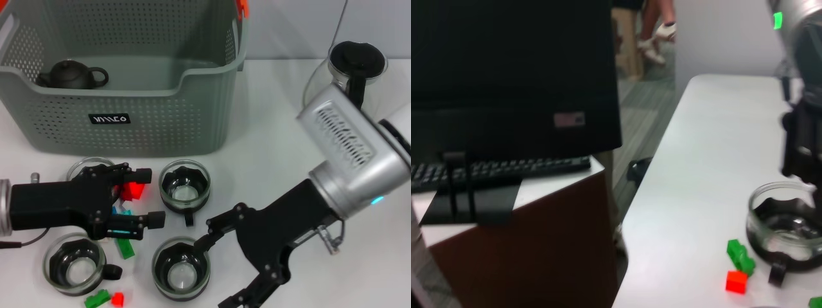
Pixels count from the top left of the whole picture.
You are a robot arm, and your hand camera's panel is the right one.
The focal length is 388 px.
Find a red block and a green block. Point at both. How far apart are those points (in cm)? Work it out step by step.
Red block: at (736, 281), depth ~ 32.3 cm
Green block: at (740, 256), depth ~ 34.4 cm
Offset in the image plane ~ 1.8 cm
Depth offset = 34.4 - 32.3 = 2.1 cm
Straight-line distance = sqrt(offset in the image plane**2 + depth offset**2) = sqrt(1.8**2 + 2.1**2) = 2.8 cm
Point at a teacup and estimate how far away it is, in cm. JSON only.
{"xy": [789, 224], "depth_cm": 36.7}
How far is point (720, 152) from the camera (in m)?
0.49
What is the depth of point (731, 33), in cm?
69.1
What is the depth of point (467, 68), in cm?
61.4
